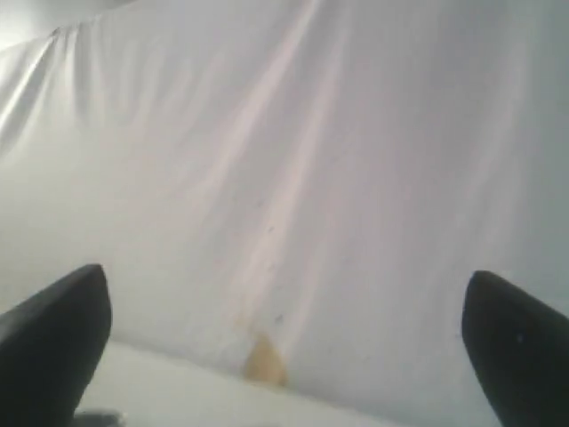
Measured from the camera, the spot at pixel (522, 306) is 9.7 cm away.
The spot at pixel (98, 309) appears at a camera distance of 11.3 cm.
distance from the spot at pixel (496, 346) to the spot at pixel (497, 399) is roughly 1.3 cm
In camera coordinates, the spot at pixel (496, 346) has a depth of 10.4 cm.
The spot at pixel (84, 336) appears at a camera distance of 10.6 cm.
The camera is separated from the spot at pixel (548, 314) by 9.5 cm.
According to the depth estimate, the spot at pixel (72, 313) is 10.0 cm from the camera.
